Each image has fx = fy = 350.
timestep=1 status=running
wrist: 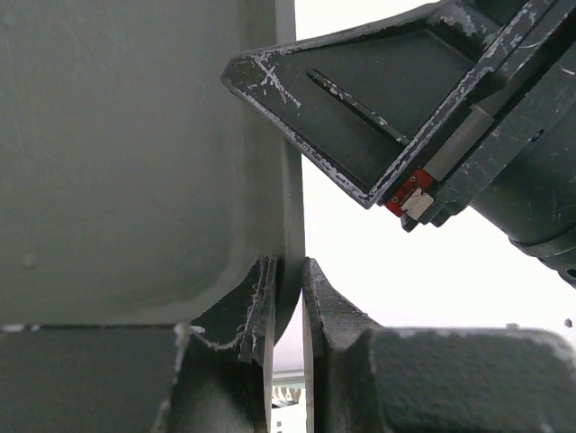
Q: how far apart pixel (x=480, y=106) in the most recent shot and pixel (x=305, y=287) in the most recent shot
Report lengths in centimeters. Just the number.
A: 7.9
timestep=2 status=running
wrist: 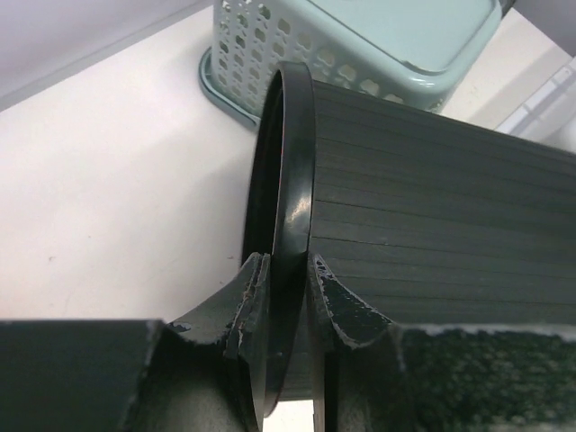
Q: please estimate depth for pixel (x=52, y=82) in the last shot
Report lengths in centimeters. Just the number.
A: 40.5
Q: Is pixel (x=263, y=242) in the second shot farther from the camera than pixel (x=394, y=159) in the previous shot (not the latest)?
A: yes
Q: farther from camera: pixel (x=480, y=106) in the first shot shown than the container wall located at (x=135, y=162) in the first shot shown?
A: no
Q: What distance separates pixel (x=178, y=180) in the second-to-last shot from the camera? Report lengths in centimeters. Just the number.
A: 18.6
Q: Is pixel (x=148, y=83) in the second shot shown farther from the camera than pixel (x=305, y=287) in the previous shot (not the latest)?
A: yes
